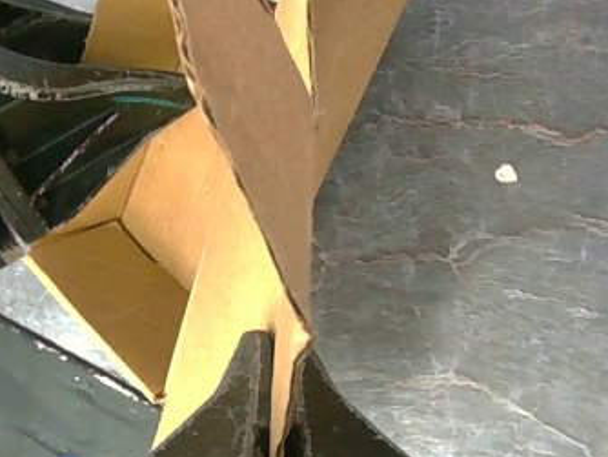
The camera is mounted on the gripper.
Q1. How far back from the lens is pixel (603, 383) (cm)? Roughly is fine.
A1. 23

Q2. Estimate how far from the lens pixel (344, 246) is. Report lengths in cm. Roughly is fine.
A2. 28

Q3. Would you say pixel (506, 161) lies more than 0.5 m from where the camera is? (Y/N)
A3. N

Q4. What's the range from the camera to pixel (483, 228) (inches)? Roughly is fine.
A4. 10

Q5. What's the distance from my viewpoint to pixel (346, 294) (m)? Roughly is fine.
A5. 0.28

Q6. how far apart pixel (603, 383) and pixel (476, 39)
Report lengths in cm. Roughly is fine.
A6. 12

